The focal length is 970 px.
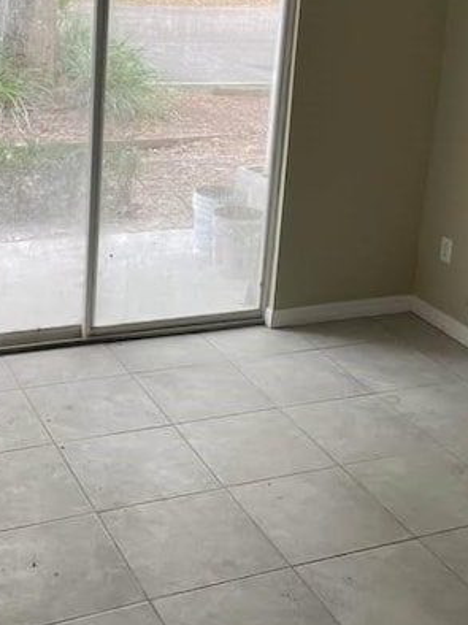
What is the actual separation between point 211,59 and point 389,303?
5.04 feet

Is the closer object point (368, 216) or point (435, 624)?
point (435, 624)

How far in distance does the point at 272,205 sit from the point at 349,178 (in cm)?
38

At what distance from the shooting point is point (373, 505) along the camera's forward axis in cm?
320

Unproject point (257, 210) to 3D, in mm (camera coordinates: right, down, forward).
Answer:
(107, -464, 4340)

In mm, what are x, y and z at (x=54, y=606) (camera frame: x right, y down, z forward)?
(-473, 765, 2622)

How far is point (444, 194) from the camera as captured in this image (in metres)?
4.48

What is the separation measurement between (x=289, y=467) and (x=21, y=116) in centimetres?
167

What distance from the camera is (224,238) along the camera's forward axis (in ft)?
14.2

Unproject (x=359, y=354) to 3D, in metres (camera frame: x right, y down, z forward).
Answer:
(0.54, 0.18, 4.29)

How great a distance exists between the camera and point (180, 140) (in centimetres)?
404

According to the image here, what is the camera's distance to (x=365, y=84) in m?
4.23

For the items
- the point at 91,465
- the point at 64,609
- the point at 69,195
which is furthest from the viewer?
the point at 69,195

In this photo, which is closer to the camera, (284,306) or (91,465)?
(91,465)

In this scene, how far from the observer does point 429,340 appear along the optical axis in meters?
4.49

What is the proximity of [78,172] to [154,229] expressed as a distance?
0.44m

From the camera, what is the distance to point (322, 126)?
4.21 m

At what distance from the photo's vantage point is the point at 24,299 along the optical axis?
4.01m

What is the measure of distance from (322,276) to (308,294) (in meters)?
0.10

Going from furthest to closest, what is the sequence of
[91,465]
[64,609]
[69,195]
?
[69,195] > [91,465] > [64,609]

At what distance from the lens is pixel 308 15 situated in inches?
156

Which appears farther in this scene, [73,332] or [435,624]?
[73,332]

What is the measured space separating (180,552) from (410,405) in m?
1.35
